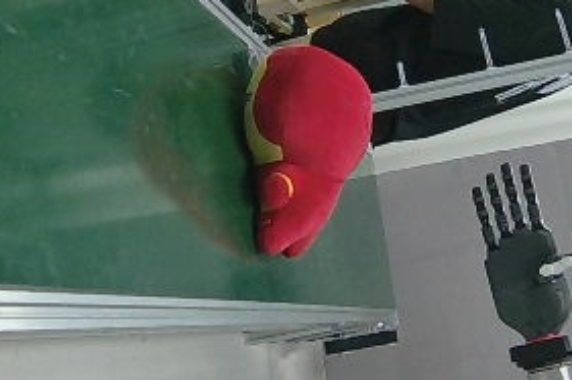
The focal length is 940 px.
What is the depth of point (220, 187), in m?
0.748
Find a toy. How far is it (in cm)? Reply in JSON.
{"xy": [306, 100], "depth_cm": 84.3}
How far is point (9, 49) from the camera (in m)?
0.456
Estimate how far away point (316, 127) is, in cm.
84.5
